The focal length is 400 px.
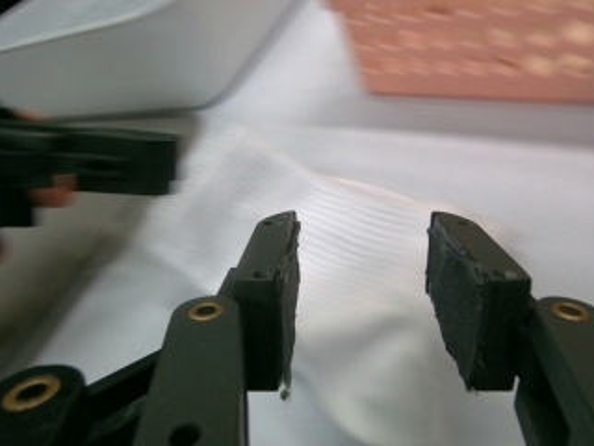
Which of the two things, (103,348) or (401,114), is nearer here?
(103,348)

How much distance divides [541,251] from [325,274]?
8.9 cm

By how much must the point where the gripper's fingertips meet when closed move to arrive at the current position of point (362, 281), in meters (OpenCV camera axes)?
(0.010, 0.019, 0.061)

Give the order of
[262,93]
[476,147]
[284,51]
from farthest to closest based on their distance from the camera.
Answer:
1. [284,51]
2. [262,93]
3. [476,147]

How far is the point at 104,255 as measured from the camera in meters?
0.253

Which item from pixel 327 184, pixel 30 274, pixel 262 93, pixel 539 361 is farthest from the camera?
pixel 262 93

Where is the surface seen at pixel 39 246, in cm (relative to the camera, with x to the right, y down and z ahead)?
(-17.5, 1.6, 29.0)

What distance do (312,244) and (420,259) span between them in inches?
2.11

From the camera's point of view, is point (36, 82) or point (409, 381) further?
point (36, 82)

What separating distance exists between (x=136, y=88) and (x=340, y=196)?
225 mm

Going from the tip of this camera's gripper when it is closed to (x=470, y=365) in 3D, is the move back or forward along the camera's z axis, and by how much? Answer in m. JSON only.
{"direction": "back", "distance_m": 0.043}

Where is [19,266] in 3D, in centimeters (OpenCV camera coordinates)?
(-18.3, 2.9, 28.2)

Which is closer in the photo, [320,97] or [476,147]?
[476,147]

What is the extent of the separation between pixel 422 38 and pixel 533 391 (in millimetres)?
191

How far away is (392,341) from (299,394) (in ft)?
0.132

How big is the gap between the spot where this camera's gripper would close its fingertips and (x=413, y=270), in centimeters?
6.4

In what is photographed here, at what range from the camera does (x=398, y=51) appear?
0.721 feet

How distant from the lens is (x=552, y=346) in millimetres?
55

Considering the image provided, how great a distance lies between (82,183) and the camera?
6.45 inches

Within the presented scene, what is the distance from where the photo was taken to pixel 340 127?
0.251 m

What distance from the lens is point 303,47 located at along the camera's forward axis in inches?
13.68

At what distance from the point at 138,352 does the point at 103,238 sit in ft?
0.322

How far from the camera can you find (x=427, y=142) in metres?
0.212

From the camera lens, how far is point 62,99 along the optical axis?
1.336ft

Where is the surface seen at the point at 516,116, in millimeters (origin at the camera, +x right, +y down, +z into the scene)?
(113, -55, 198)

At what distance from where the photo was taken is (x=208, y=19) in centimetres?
27.5

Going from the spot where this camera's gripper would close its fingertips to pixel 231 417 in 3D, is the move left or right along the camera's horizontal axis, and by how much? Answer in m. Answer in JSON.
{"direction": "left", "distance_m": 0.027}
